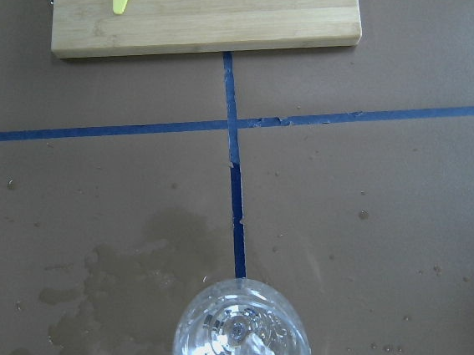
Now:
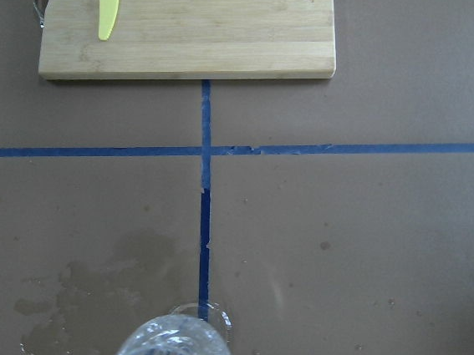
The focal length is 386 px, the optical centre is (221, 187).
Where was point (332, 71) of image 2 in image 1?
[358, 37]
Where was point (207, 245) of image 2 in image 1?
[241, 221]
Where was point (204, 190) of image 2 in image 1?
[233, 165]
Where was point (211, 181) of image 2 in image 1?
[240, 155]
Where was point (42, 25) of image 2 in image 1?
[52, 2]
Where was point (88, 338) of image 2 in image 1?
[120, 325]
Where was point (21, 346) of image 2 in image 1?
[48, 338]
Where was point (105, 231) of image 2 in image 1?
[132, 212]
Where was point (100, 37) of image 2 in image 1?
[115, 11]
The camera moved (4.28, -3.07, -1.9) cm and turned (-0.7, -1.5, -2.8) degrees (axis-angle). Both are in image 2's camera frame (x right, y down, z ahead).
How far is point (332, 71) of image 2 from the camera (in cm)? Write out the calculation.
Same point in image 1: (358, 37)
Lens distortion: small
With the camera's turn undone = (358, 37) rotated by (0.7, 1.5, 2.8) degrees = (378, 37)
Shift in x = 378 - 332 = 46 px
Pixels from centre = 378 - 221 = 157 px
Depth = (focal length · move right - pixels from centre · move ahead) / shift = (386 · 4.28 - 157 · (-1.9)) / 46 = (1652.08 - (-298.3)) / 46 = 1950.38 / 46 = 42.4 cm
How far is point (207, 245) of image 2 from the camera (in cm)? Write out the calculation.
Same point in image 1: (241, 221)
Lens distortion: small
With the camera's turn undone = (241, 221) rotated by (0.7, 1.5, 2.8) degrees = (250, 217)
Shift in x = 250 - 207 = 43 px
Pixels from centre = 250 - 221 = 29 px
Depth = (focal length · move right - pixels from centre · move ahead) / shift = (386 · 4.28 - 29 · (-1.9)) / 43 = (1652.08 - (-55.1)) / 43 = 1707.18 / 43 = 39.7 cm
